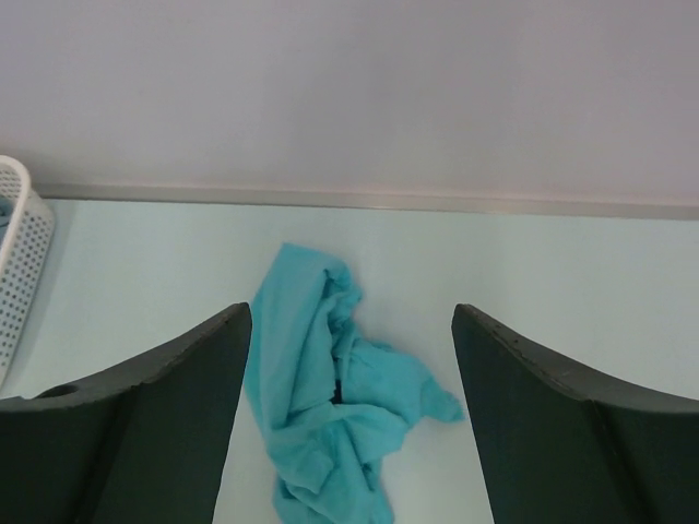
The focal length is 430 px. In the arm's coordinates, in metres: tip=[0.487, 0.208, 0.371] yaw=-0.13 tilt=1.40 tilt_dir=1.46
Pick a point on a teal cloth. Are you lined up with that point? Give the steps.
Teal cloth: pixel (335, 397)
Where the gripper would land if lowered vertically: (386, 432)
Error right in the picture ≈ -0.049 m
Error up in the picture ≈ 0.033 m
Picture right, in the arm's axes = (cos(yaw), sin(yaw)) = (cos(-0.13), sin(-0.13)) = (0.992, -0.130)
Picture up, in the arm's axes = (-sin(yaw), cos(yaw)) = (0.130, 0.992)
Move = error right × picture right + error up × picture up = -0.049 × (0.992, -0.130) + 0.033 × (0.130, 0.992) = (-0.044, 0.039) m
Target = tip + move = (0.487, 0.208) + (-0.044, 0.039) = (0.443, 0.247) m
Distance to move = √((-0.044)² + 0.039²) = 0.059 m
Lined up (within 0.02 m)? 0.059 ≥ 0.02, so no
